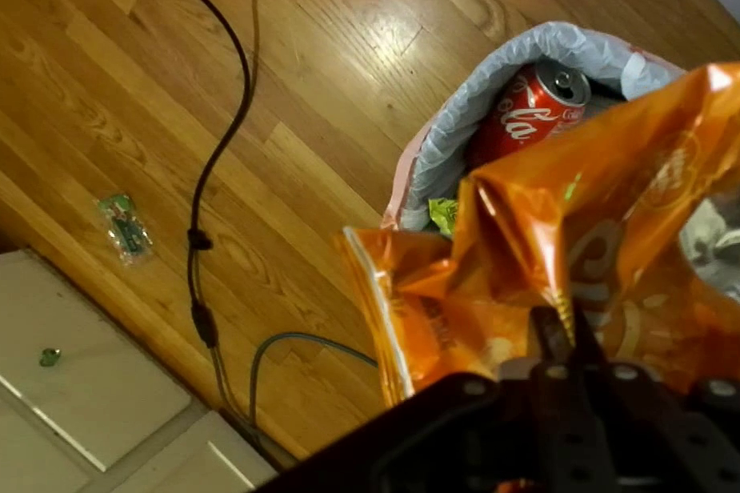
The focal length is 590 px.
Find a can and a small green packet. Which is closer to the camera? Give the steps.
Can: at (547, 93), depth ≈ 46.0 cm
Small green packet: at (127, 233), depth ≈ 118.8 cm
Depths: 46.0 < 118.8
Closer: can
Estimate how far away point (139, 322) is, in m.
1.258
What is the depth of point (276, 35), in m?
0.985
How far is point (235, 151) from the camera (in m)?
1.074
